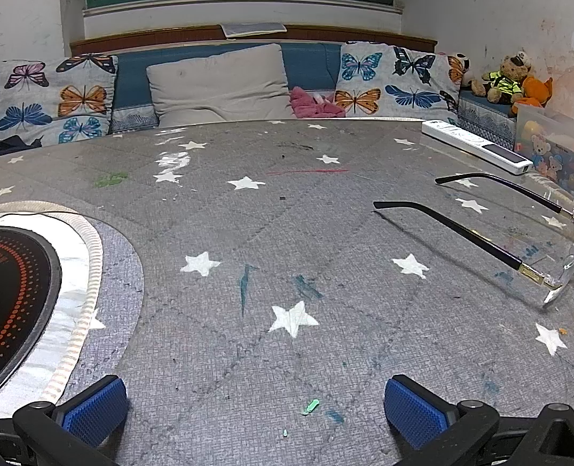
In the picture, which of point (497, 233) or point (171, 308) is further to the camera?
point (497, 233)

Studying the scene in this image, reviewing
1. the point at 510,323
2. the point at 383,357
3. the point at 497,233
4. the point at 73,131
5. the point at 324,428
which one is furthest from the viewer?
the point at 73,131

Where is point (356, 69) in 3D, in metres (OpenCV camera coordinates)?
(0.337, -0.786, 1.771)

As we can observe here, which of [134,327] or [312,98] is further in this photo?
[312,98]

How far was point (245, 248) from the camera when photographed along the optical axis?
24.3 cm

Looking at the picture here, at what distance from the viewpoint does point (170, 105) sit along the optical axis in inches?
63.39

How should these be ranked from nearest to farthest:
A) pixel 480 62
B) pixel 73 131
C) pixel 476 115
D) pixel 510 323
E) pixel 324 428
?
pixel 324 428, pixel 510 323, pixel 73 131, pixel 476 115, pixel 480 62

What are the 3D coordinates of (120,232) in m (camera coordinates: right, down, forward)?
(-0.114, -0.003, 0.259)

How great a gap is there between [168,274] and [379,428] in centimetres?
14.1

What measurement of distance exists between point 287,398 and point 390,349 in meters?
0.055

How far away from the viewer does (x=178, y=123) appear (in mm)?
1572

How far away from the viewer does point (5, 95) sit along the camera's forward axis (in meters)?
1.362

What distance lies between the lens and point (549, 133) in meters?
1.242

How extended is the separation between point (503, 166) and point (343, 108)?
56.48 inches

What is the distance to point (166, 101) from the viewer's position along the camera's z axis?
63.36 inches

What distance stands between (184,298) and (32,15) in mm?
2054

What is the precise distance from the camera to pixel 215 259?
231 mm

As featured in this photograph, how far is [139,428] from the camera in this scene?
0.426ft

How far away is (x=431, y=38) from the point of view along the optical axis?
2219 millimetres

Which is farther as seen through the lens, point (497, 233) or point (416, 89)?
point (416, 89)

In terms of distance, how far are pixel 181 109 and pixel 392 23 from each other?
1.761 metres

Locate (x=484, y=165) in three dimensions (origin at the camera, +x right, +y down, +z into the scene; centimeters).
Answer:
(22.8, -8.5, 42.0)

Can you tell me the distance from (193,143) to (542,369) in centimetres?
39.0
